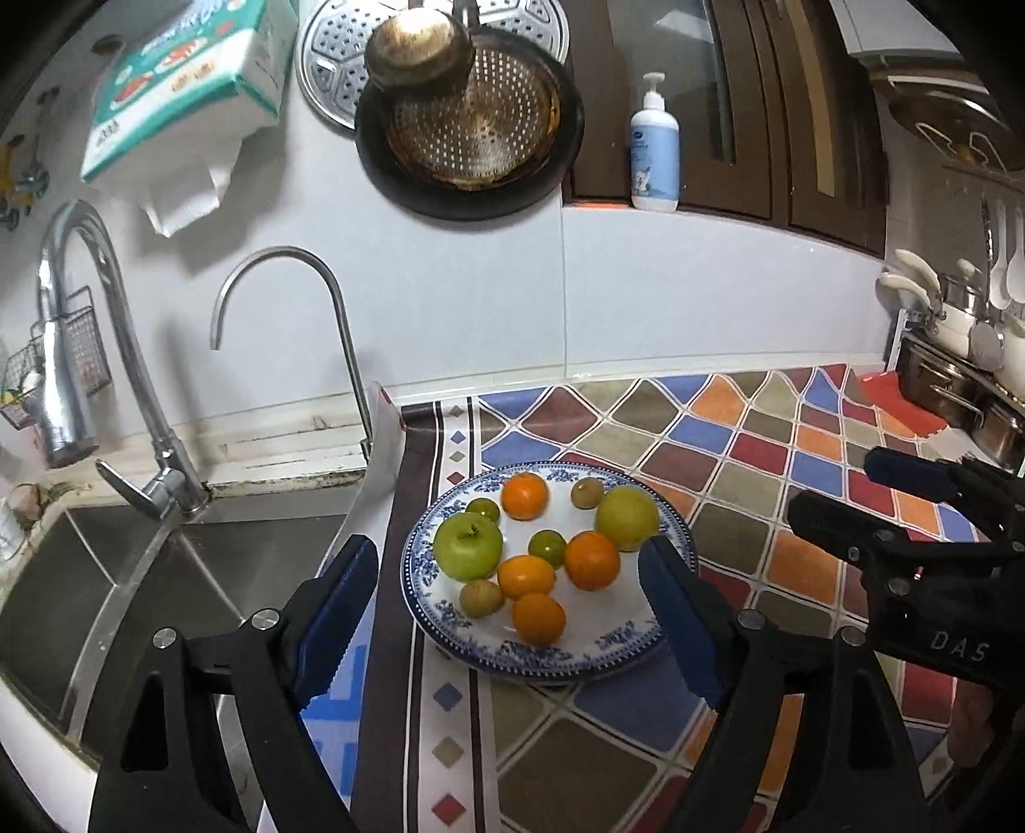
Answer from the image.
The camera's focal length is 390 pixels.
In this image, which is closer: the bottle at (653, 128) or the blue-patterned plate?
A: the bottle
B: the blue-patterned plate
B
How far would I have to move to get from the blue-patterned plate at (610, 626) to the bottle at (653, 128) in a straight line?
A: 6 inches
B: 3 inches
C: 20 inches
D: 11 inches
C
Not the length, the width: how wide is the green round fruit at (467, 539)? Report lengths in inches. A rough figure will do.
2 inches
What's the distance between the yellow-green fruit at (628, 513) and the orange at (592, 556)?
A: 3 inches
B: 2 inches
B
